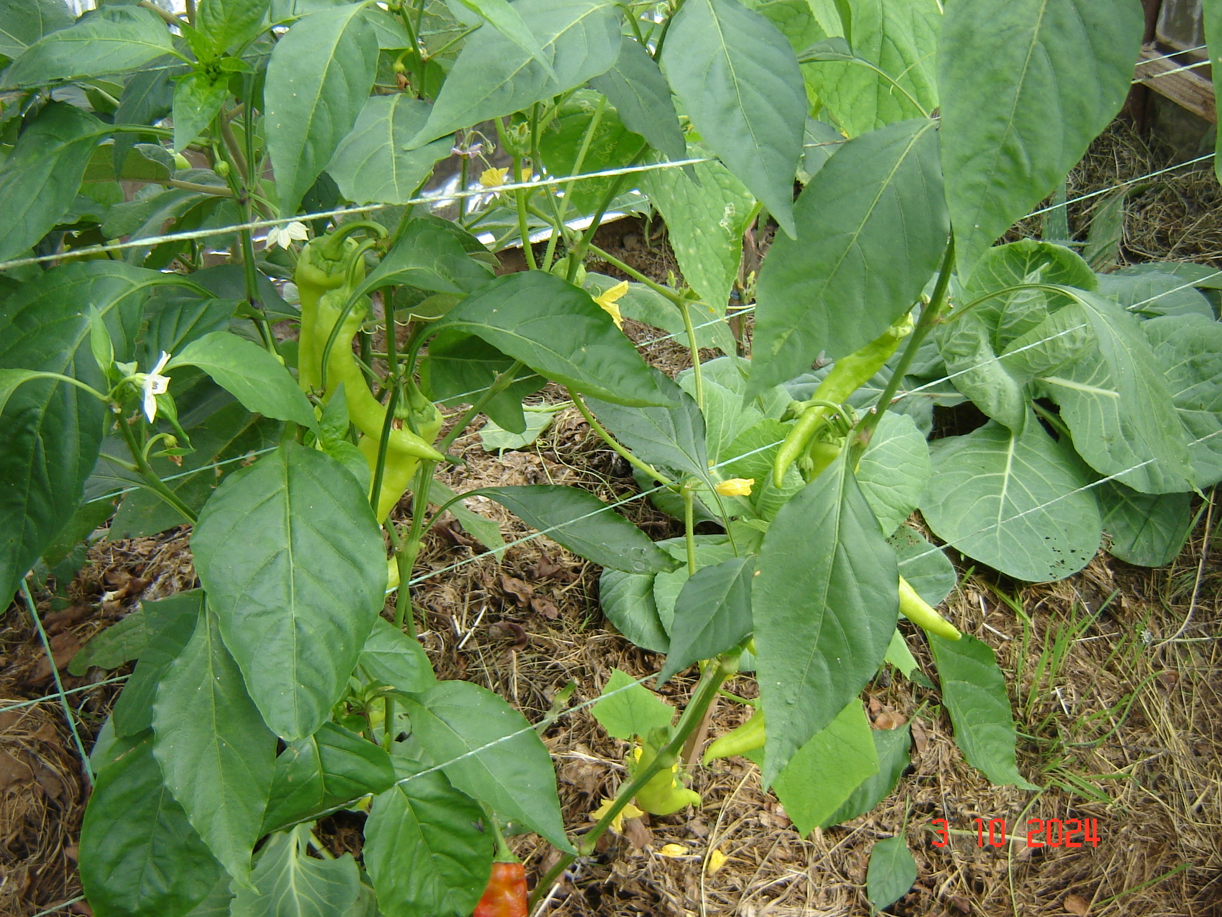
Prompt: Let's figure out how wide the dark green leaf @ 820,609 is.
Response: 0.054 metres.

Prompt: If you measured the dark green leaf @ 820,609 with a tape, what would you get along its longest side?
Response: 0.139 metres.

